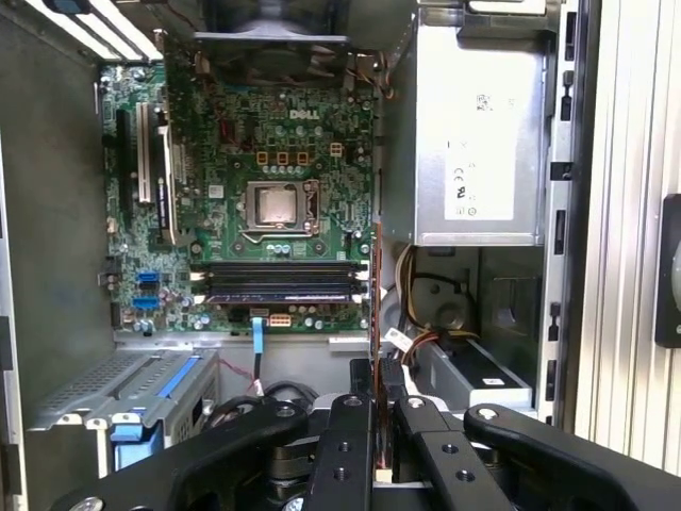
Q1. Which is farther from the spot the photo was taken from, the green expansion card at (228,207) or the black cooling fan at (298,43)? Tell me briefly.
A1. The green expansion card is farther.

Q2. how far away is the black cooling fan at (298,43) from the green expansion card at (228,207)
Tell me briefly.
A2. Around 18.1 cm, point to point.

